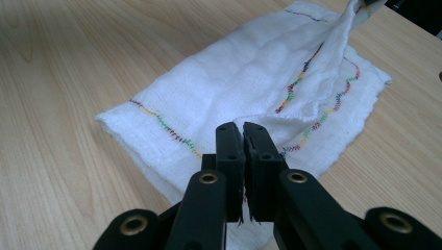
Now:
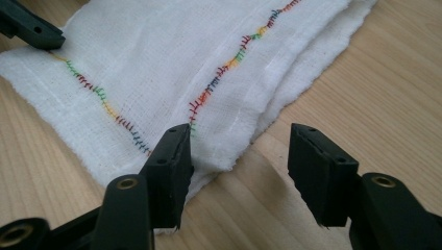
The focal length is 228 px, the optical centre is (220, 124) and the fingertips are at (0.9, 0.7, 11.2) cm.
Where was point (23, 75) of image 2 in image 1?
[126, 128]
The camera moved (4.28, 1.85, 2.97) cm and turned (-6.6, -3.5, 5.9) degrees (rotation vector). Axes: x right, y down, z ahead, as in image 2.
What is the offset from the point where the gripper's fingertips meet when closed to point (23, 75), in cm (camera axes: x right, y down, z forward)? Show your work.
Same point in image 1: (126, 128)
Lens distortion: small
Without the rotation = (126, 128) rotated by (6.6, 3.5, -5.9) degrees = (141, 111)
Parallax in x = 141 - 23 = 118 px
Pixels from centre = 141 - 220 = -79 px
Depth = (focal length × move right - pixels from centre × move ahead) / parallax = (228 × 4.28 - (-79) × 2.97) / 118 = (975.84 - (-234.63)) / 118 = 1210.47 / 118 = 10.3 cm
Right of the camera = (x - centre x) × depth / focal length = (23 - 220) × 10.3 / 228 = -8.9 cm
Down from the camera = (y - centre y) × depth / focal length = (75 - 124) × 10.3 / 228 = -2.2 cm
From the fingertips = (right, down, depth) - fingertips = (-8.9, -2.2, 10.3) - (0.9, 0.7, 11.2) = (-9.8, -2.9, -0.9) cm
Between the fingers? no
